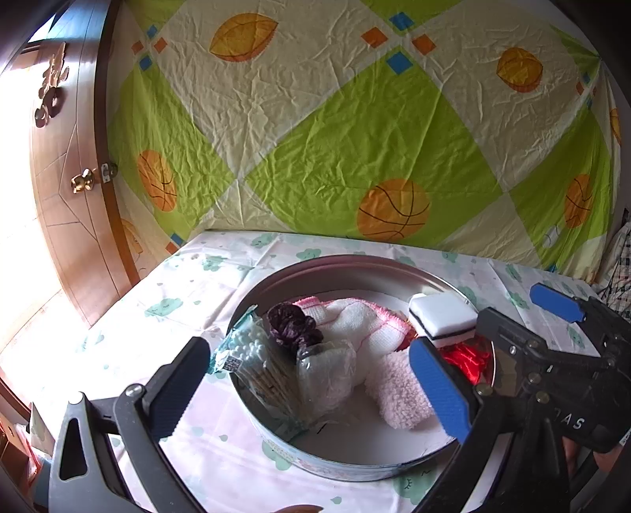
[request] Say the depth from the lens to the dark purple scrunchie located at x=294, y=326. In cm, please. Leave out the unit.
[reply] 19.1
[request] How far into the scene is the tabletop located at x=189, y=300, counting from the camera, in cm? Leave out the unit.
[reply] 34.0
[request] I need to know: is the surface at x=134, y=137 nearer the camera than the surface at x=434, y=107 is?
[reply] No
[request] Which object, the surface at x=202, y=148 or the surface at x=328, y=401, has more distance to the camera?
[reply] surface at x=202, y=148
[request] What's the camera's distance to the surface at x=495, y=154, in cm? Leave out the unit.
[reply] 31.9
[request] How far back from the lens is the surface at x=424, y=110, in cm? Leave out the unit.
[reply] 31.7
